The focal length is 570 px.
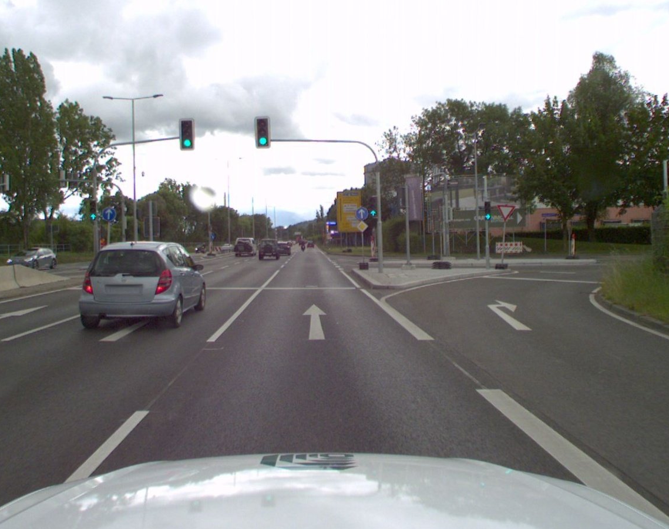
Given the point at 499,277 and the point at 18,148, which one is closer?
the point at 499,277

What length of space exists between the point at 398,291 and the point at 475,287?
3.45 metres

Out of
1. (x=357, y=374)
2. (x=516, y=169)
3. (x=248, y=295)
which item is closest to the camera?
(x=357, y=374)

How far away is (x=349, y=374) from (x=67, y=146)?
2716 inches

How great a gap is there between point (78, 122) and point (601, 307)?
6841 cm

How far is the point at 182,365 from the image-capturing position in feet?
23.3

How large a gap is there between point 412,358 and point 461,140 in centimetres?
5824

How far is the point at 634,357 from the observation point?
25.0ft

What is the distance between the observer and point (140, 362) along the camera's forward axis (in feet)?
24.3

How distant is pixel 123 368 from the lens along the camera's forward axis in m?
7.01

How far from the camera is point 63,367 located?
7.01 metres

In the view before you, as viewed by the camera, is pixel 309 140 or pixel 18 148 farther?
pixel 18 148

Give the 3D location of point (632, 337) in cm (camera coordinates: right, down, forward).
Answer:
(462, 110, 933)

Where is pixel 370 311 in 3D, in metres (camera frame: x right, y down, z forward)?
(0.71, 0.99, 12.37)

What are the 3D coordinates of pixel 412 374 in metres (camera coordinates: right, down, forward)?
(0.86, 1.25, 6.73)

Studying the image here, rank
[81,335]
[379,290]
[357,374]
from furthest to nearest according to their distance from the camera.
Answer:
[379,290], [81,335], [357,374]

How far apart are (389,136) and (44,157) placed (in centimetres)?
3886

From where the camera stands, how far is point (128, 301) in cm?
915

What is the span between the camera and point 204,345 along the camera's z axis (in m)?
8.46

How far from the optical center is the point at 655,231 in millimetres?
15306

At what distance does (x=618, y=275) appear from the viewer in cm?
1365

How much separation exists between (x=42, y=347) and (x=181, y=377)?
3.20 meters

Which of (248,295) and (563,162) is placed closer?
(248,295)
